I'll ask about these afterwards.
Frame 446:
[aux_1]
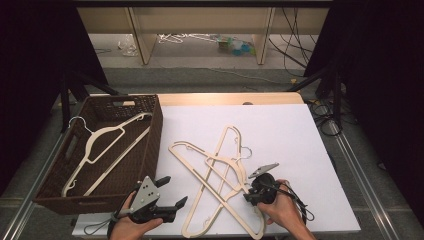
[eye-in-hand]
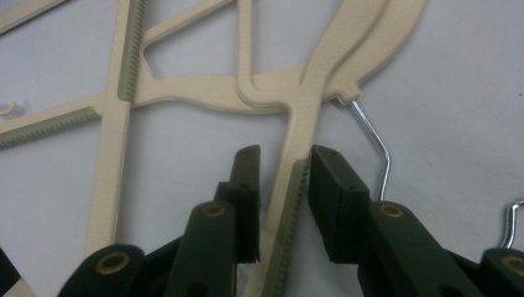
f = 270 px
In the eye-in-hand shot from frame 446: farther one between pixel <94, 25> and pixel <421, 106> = Pixel <94, 25>.
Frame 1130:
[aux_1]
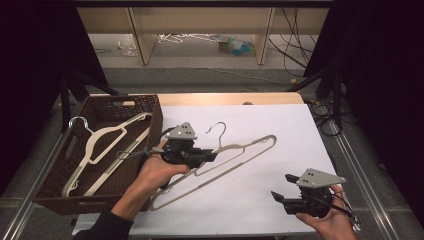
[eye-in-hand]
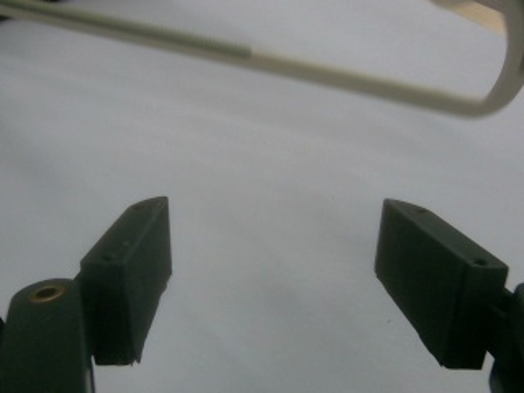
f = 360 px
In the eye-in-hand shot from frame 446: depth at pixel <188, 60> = 0.126m.
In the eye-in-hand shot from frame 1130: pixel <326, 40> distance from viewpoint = 0.353m.
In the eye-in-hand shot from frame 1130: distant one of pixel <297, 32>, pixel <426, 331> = Pixel <297, 32>.
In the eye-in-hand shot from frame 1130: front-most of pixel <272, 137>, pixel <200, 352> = Pixel <200, 352>.
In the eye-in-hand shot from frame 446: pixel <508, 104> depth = 0.106m.
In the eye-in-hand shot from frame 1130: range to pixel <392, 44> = 0.359m.
